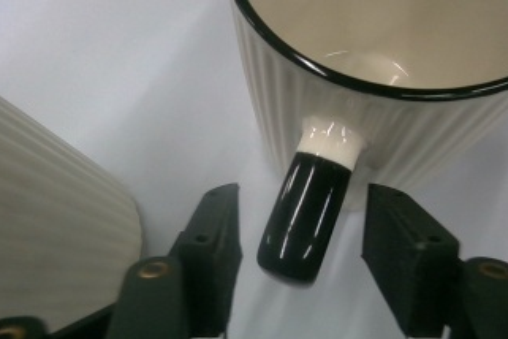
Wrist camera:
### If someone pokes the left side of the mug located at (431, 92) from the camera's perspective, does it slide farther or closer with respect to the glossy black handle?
Farther

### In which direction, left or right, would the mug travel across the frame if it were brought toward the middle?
Left

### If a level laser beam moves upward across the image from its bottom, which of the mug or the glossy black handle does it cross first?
The glossy black handle

